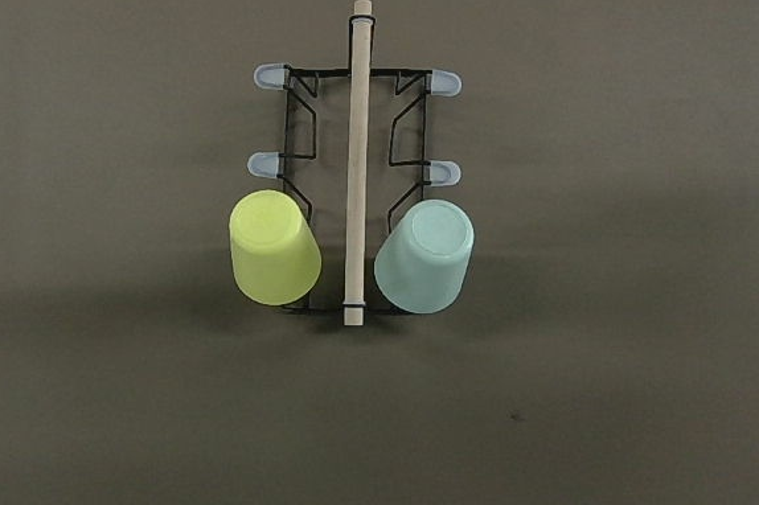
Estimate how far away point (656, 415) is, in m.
0.84
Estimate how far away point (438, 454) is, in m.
0.83
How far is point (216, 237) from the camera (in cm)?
85.3
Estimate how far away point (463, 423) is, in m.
0.83
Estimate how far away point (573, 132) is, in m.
0.87
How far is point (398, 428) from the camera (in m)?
0.84
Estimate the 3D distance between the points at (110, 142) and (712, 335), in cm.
59.4
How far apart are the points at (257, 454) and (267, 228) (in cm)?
25.0
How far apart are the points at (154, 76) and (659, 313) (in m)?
0.53
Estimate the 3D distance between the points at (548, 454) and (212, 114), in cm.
44.7
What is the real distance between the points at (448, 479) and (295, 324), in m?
0.20
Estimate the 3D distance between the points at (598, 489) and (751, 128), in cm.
36.9
